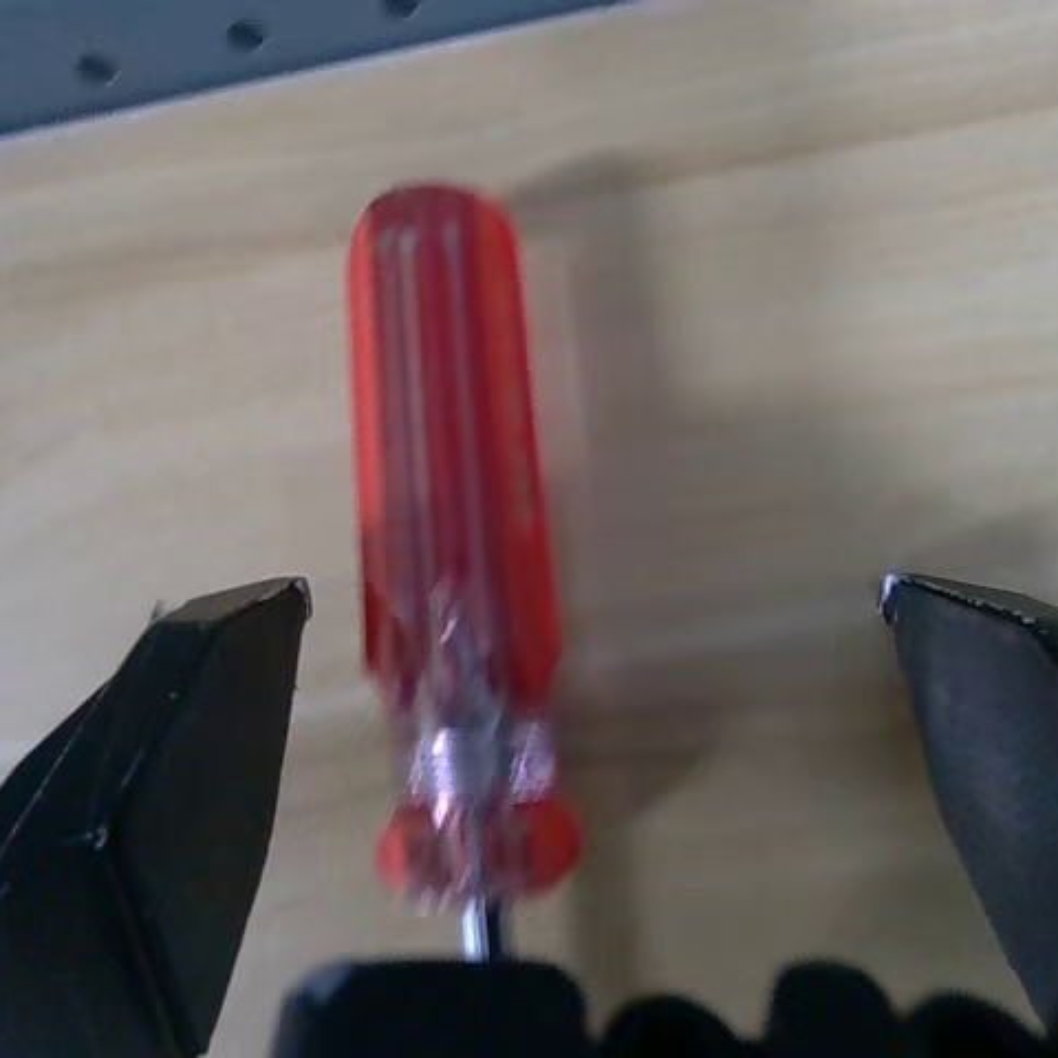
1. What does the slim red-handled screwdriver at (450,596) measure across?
2.3 cm
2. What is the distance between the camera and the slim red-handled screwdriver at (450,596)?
9.9 cm
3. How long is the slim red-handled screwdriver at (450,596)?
8.7 cm
